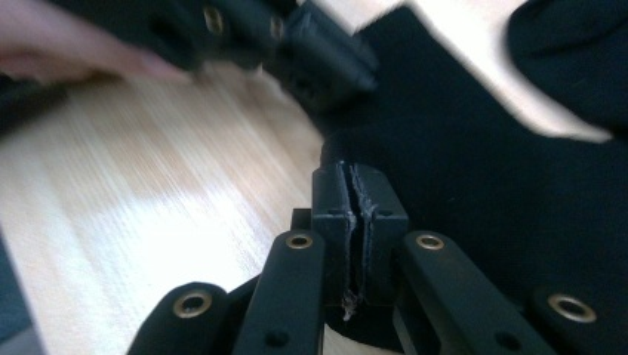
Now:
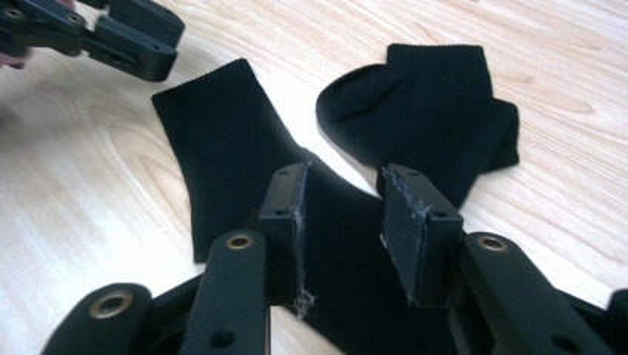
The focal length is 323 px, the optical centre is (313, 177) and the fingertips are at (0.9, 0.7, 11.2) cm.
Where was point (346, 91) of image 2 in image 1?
[554, 12]
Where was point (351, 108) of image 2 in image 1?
[564, 37]
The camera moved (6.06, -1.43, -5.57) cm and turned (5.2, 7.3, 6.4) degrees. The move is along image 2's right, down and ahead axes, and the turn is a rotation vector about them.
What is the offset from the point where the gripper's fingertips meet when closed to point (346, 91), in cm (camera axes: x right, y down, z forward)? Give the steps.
In image 1: (554, 12)
Lens distortion: small
Without the rotation = (554, 12) rotated by (-5.2, -7.3, -6.4) degrees = (472, 38)
Parallax in x = 472 - 346 = 126 px
Pixels from centre = 472 - 313 = 159 px
Depth = (focal length * move right - pixels from centre * move ahead) / parallax = (323 * 6.06 - 159 * (-5.57)) / 126 = (1957.38 - (-885.63)) / 126 = 2843.01 / 126 = 22.6 cm
Right of the camera = (x - centre x) * depth / focal length = (346 - 313) * 22.6 / 323 = 2.3 cm
Down from the camera = (y - centre y) * depth / focal length = (91 - 177) * 22.6 / 323 = -6.0 cm
From the fingertips = (right, down, depth) - fingertips = (2.3, -6.0, 22.6) - (0.9, 0.7, 11.2) = (1.4, -6.7, 11.4) cm
Would the fingertips close on that exact spot? no
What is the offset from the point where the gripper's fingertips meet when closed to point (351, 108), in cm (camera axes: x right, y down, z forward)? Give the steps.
In image 1: (564, 37)
Lens distortion: small
Without the rotation = (564, 37) rotated by (-5.2, -7.3, -6.4) degrees = (483, 58)
Parallax in x = 483 - 351 = 132 px
Pixels from centre = 483 - 313 = 170 px
Depth = (focal length * move right - pixels from centre * move ahead) / parallax = (323 * 6.06 - 170 * (-5.57)) / 132 = (1957.38 - (-946.9)) / 132 = 2904.28 / 132 = 22.0 cm
Right of the camera = (x - centre x) * depth / focal length = (351 - 313) * 22.0 / 323 = 2.6 cm
Down from the camera = (y - centre y) * depth / focal length = (108 - 177) * 22.0 / 323 = -4.7 cm
From the fingertips = (right, down, depth) - fingertips = (2.6, -4.7, 22.0) - (0.9, 0.7, 11.2) = (1.7, -5.4, 10.8) cm
Would the fingertips close on that exact spot? no
